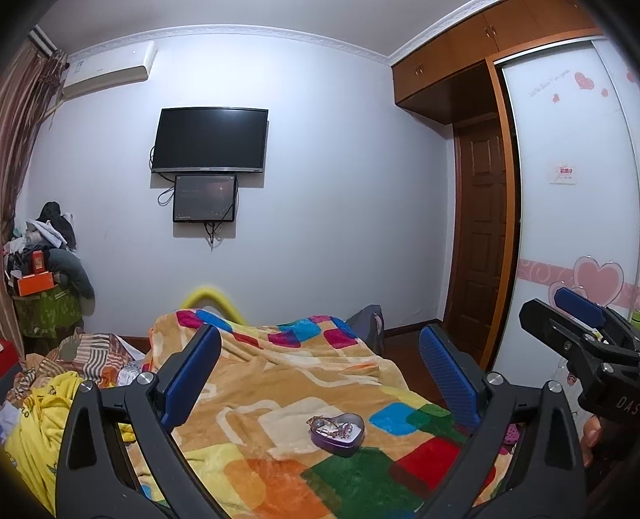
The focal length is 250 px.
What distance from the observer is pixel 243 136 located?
1341 mm

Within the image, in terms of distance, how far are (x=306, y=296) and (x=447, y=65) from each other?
1938mm

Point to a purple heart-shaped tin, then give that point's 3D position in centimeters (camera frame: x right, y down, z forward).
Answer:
(337,429), at (3.3, 32.3, 38.7)

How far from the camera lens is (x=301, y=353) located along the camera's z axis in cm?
85.8

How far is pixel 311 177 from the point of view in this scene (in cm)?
160.7

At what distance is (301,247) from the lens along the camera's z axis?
5.436ft

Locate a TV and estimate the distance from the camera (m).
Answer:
[210,139], 1.273 m

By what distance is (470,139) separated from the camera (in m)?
1.735

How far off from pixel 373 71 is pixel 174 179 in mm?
1812

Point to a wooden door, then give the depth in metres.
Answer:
[479, 239], 1.775 metres

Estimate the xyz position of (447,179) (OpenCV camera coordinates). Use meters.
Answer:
(1.230, -0.766, 2.059)

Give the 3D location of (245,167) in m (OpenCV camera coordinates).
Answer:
(-0.452, -0.563, 1.382)

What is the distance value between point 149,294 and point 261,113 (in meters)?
1.394

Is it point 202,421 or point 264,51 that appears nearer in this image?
point 202,421

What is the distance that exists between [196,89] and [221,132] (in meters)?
0.447

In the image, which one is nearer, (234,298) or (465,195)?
(234,298)

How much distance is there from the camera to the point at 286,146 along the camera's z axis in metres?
1.518

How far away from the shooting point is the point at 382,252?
6.196 feet

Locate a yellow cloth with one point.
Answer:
(36, 423)

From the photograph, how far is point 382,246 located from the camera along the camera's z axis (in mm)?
1885

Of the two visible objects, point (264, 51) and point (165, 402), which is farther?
point (264, 51)
